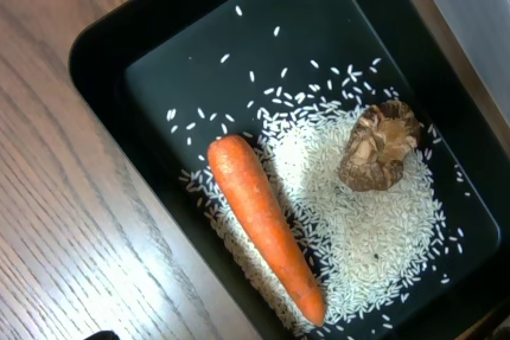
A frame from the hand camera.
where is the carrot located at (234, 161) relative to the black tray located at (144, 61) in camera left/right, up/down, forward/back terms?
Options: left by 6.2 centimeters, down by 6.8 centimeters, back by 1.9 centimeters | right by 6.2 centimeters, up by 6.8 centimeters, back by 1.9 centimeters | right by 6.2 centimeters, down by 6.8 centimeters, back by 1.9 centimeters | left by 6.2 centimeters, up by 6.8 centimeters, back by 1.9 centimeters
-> right by 6.2 centimeters, down by 6.8 centimeters, back by 1.9 centimeters
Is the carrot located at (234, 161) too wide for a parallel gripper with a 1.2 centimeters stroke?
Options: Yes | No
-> Yes
